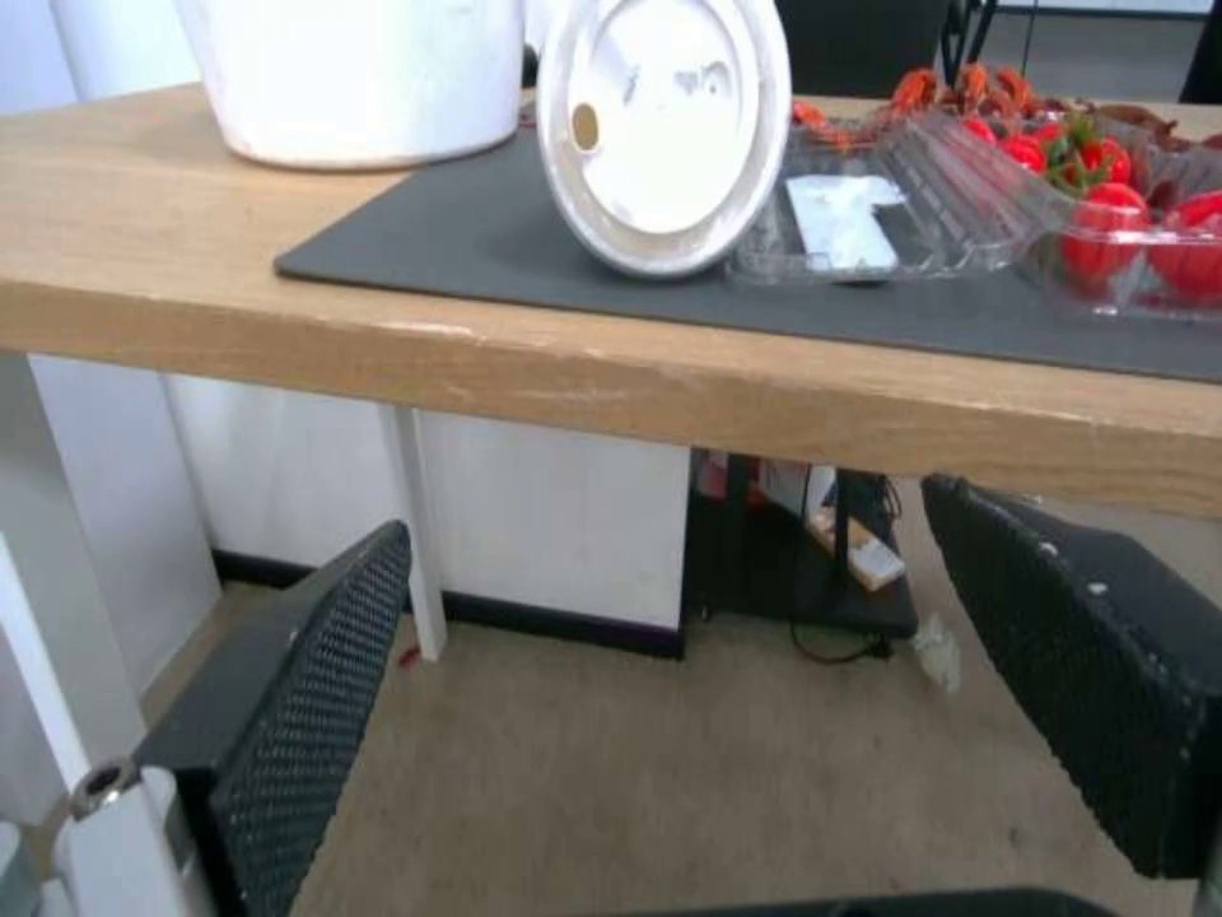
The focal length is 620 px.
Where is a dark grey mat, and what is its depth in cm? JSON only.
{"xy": [460, 242], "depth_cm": 27.1}
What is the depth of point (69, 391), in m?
0.870
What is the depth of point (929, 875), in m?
0.864
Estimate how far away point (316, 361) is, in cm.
22.1
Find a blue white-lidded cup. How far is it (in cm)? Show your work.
Pixel: (662, 129)
Edges: (539, 139), (786, 139)
Apparent size = 786 - 539 = 247 px
True size: about 8.7 cm
Distance = focal length * true size / apparent size = 620 * 8.7 / 247 = 21.8 cm
